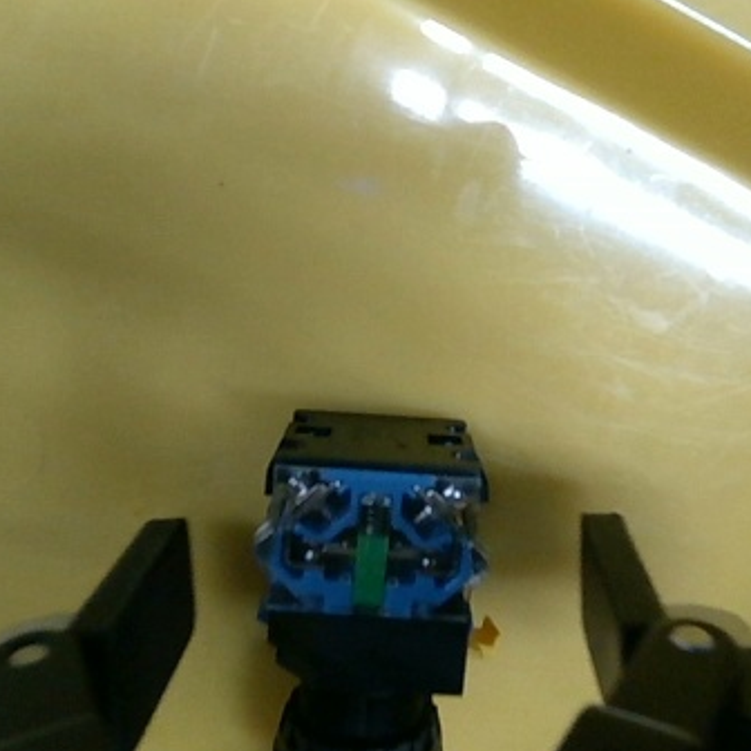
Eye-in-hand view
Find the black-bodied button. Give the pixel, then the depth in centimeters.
(369, 573), 13.4 centimeters

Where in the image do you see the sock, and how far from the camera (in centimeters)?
not in view

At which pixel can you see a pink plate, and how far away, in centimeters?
no pink plate visible

